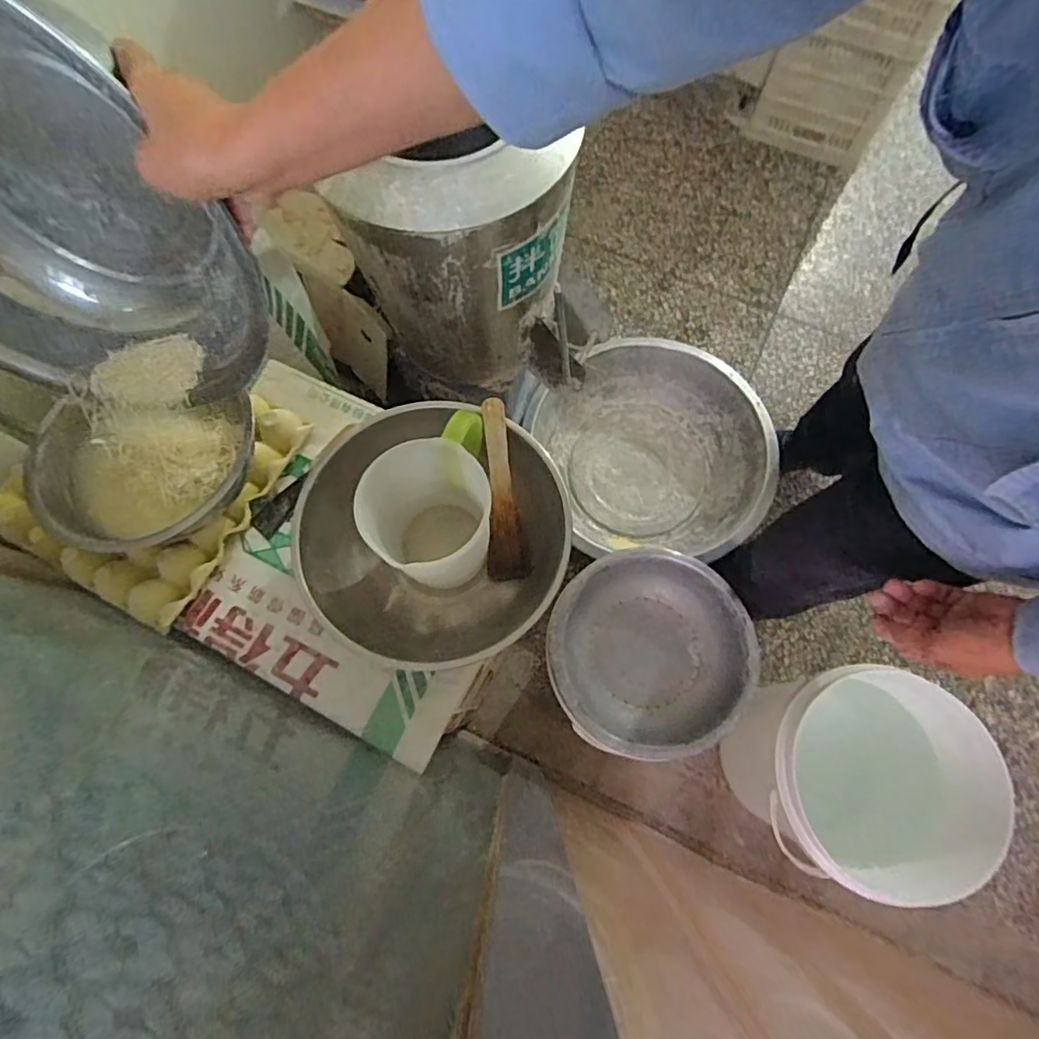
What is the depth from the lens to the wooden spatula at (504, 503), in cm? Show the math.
Edges: (503, 401), (509, 580)
Actual size across the line of sight ≈ 20.2 cm
Size in the image = √((509 - 503)² + (580 - 401)²) = 179 px
Focal length ≈ 570 px
Distance = focal length × actual size / size in the image = 570 × 20.2 / 179 = 64.3 cm
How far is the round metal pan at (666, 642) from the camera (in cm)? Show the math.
Edges: (545, 657), (760, 658)
Actual size across the line of sight ≈ 33.1 cm
Size in the image = √((760 - 545)² + (658 - 657)²) = 215 px
Distance = focal length × actual size / size in the image = 570 × 33.1 / 215 = 87.8 cm
